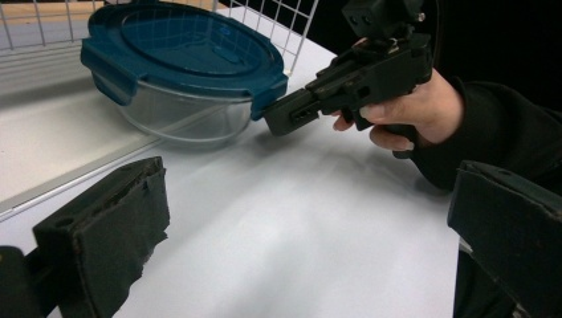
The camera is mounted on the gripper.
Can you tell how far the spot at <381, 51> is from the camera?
215 mm.
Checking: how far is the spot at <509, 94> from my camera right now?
254 mm.
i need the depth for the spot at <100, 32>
201 mm.
